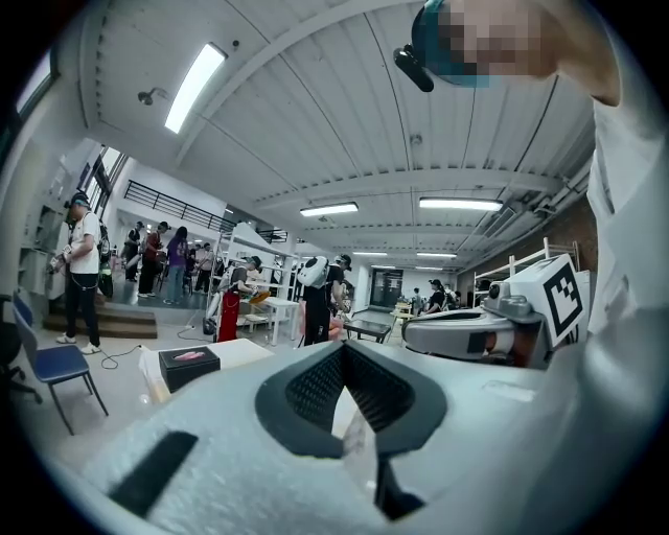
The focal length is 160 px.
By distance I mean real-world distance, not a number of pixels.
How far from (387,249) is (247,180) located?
4.215 meters

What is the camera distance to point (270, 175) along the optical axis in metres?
2.403

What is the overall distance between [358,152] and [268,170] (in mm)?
1527

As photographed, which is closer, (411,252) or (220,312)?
(220,312)

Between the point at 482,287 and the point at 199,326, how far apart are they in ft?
21.317

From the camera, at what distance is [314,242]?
16.426 ft

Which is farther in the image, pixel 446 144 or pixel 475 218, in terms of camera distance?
pixel 475 218

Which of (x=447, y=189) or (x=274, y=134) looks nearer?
(x=274, y=134)

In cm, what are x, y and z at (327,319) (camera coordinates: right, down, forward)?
(-13.7, 63.9, 178.6)

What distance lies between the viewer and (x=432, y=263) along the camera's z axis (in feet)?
14.728

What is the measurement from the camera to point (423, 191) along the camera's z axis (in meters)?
2.327

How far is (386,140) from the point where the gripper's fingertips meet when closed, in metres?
2.151

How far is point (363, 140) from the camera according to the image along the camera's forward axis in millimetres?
1591

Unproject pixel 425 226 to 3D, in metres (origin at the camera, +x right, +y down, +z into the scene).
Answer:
(2.116, -0.946, 3.535)

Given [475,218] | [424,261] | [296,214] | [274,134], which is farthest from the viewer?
[424,261]

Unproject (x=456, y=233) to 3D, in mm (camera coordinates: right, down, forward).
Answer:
(2780, -745, 3232)

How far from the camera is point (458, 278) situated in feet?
14.957

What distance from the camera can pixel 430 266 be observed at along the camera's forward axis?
449.1cm

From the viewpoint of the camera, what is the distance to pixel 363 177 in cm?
224.2

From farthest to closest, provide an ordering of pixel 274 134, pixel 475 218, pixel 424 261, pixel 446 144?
pixel 424 261, pixel 475 218, pixel 274 134, pixel 446 144

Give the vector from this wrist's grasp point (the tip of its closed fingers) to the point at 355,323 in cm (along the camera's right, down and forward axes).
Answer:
(26.0, 90.6, 236.8)

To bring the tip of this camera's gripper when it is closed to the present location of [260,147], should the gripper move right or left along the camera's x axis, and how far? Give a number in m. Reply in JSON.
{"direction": "left", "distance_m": 1.111}

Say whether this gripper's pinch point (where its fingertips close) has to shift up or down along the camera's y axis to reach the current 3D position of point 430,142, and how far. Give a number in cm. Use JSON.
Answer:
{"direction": "up", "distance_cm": 147.0}

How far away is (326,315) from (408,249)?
390.9 cm

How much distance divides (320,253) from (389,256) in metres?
2.219

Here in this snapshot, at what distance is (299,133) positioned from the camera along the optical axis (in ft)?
5.082

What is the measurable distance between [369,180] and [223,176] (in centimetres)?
271.1
